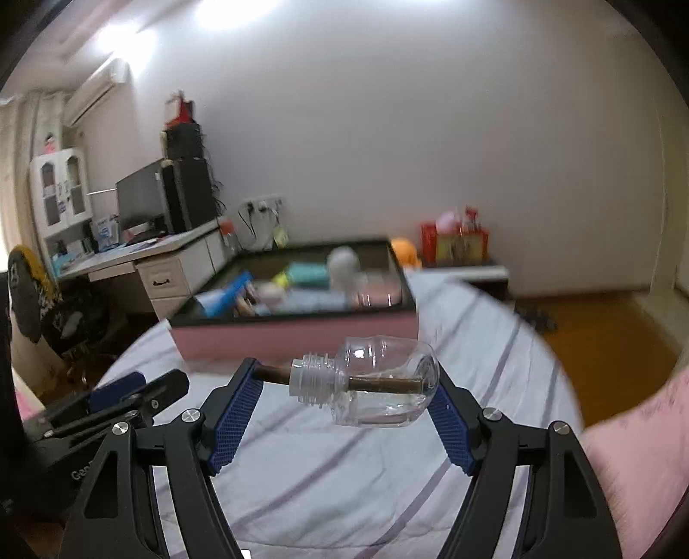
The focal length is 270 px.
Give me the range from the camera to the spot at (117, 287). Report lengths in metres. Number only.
1.820

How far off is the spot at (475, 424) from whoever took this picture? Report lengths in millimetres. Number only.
66

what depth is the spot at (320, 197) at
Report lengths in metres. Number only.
1.346

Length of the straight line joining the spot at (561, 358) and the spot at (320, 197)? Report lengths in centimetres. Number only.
156.2

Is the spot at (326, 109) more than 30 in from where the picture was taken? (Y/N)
Y

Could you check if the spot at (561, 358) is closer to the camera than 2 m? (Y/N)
Y

